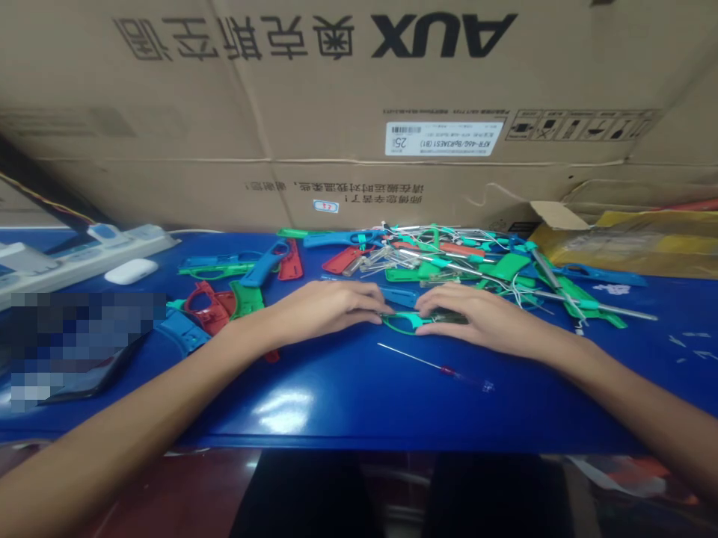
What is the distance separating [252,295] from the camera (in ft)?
1.132

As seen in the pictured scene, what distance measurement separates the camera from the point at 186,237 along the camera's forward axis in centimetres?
47.9

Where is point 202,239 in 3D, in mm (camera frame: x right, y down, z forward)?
(-295, -73, 472)

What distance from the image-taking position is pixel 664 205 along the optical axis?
360 mm

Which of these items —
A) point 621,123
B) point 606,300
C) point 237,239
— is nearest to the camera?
point 621,123

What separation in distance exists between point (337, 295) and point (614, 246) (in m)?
0.413

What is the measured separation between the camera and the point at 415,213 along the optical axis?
421 mm

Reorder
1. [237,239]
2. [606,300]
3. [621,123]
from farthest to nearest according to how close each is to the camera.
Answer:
[237,239]
[606,300]
[621,123]

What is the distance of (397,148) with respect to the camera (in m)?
0.322

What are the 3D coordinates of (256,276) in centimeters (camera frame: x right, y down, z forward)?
(-15.0, 1.5, 36.2)

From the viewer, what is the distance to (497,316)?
0.728ft

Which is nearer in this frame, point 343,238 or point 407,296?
point 407,296

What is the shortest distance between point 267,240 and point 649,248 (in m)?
0.602

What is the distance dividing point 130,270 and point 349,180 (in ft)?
1.249

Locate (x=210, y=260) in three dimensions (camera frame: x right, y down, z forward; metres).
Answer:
(-0.247, -0.018, 0.417)

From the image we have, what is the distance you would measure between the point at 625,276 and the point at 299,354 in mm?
512

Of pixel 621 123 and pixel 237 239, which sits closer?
pixel 621 123

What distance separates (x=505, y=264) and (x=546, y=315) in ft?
0.354

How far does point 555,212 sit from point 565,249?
3.10 inches

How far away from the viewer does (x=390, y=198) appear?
15.63 inches

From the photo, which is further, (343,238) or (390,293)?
(343,238)

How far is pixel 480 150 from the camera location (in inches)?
12.41

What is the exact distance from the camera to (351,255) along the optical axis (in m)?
0.414
